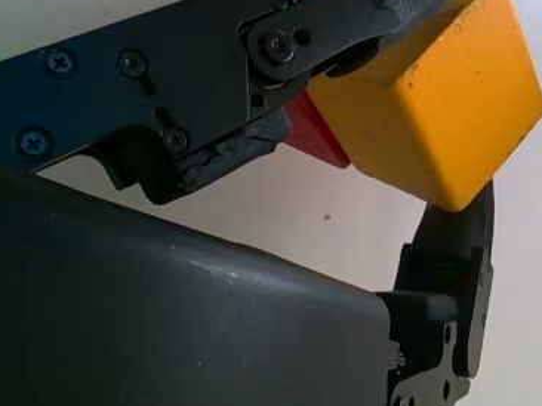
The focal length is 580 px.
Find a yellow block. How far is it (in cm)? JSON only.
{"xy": [439, 110], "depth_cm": 13.6}
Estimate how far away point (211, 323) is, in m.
0.07
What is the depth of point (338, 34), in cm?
10.0
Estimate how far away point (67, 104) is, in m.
0.07
